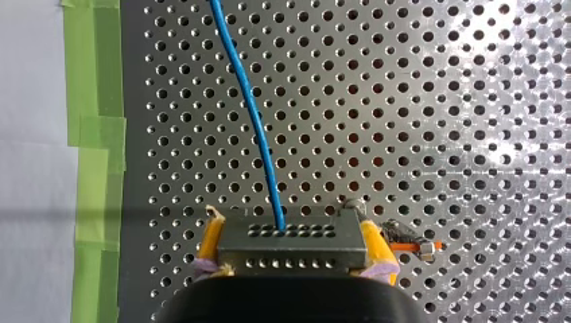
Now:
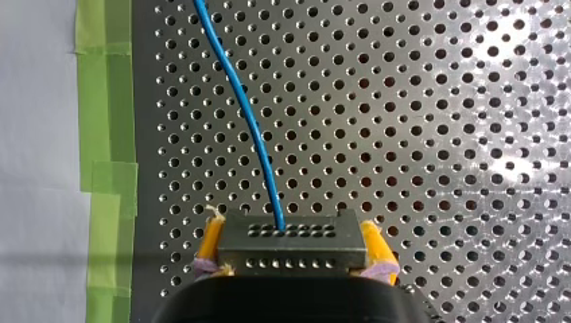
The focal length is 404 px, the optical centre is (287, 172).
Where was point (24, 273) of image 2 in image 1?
[11, 229]
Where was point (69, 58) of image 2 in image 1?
[55, 11]
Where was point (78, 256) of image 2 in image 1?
[66, 211]
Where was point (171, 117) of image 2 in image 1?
[160, 72]
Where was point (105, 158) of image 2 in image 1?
[93, 112]
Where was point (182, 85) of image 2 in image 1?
[170, 39]
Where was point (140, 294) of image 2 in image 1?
[129, 248]
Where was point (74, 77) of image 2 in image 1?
[61, 30]
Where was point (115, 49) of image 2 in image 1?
[102, 2]
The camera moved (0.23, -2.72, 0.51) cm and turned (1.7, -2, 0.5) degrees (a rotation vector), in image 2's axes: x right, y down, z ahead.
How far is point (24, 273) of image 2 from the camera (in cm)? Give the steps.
Match in image 1: (11, 229)
Lens distortion: small
With the camera's turn undone = (11, 229) rotated by (-1.7, 2, -0.5) degrees = (31, 242)
Parallax in y = 242 - 273 = -31 px
Pixels from centre = 242 - 172 = 70 px
Depth = (focal length * move down - pixels from centre * move ahead) / parallax = (404 * (-2.72) - 70 * 0.51) / (-31) = (-1098.88 - 35.7) / (-31) = -1134.58 / (-31) = 36.6 cm
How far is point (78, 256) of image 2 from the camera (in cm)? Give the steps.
Match in image 1: (66, 211)
Lens distortion: small
With the camera's turn undone = (66, 211) rotated by (-1.7, 2, -0.5) degrees = (84, 224)
Parallax in y = 224 - 256 = -32 px
Pixels from centre = 224 - 172 = 52 px
Depth = (focal length * move down - pixels from centre * move ahead) / parallax = (404 * (-2.72) - 52 * 0.51) / (-32) = (-1098.88 - 26.52) / (-32) = -1125.4 / (-32) = 35.2 cm
